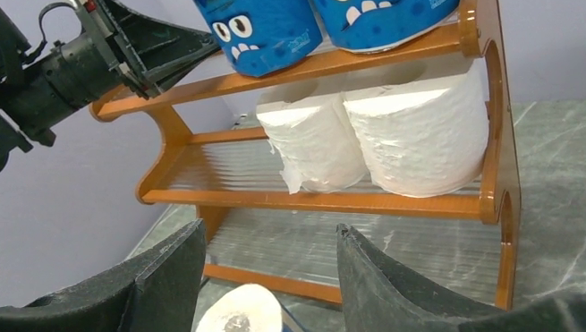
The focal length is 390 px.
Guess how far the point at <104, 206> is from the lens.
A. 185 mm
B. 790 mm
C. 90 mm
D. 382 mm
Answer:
B
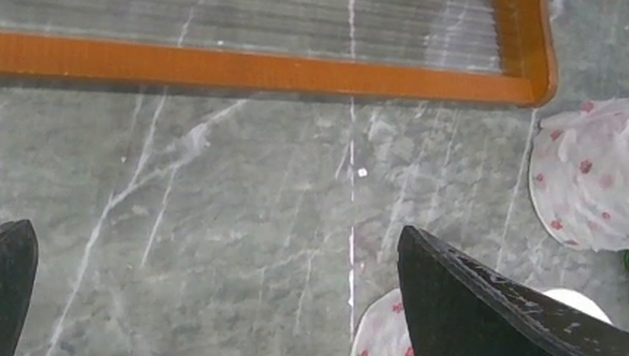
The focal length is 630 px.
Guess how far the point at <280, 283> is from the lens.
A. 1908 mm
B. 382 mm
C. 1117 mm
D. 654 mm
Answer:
B
